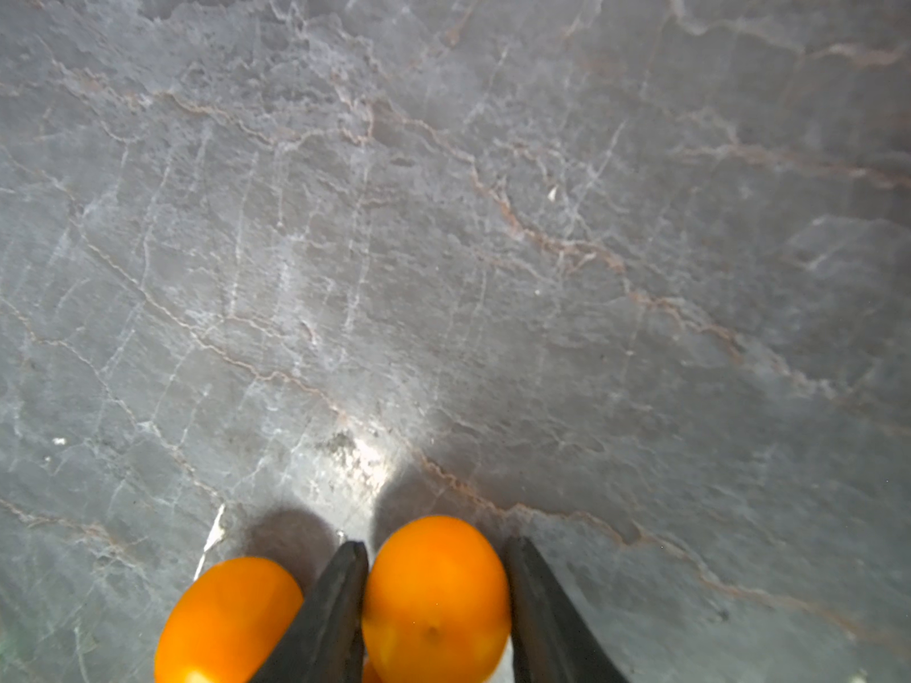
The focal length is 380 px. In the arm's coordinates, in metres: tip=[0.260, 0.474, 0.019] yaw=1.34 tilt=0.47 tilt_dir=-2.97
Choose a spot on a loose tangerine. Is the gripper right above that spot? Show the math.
Loose tangerine: pixel (436, 604)
Spot straight below the gripper: (438, 559)
Error right in the picture ≈ 0.004 m
Error up in the picture ≈ 0.004 m
Picture right, in the arm's axes = (cos(yaw), sin(yaw)) = (cos(1.34), sin(1.34)) = (0.229, 0.973)
Picture up, in the arm's axes = (-sin(yaw), cos(yaw)) = (-0.973, 0.229)
Move = error right · picture right + error up · picture up = 0.004 · (0.229, 0.973) + 0.004 · (-0.973, 0.229) = (-0.003, 0.005) m
Target = tip + move = (0.260, 0.474) + (-0.003, 0.005) = (0.257, 0.479) m
Distance to move = √((-0.003)² + 0.005²) = 0.006 m
Lined up (within 0.02 m)? 0.006 < 0.02, so yes
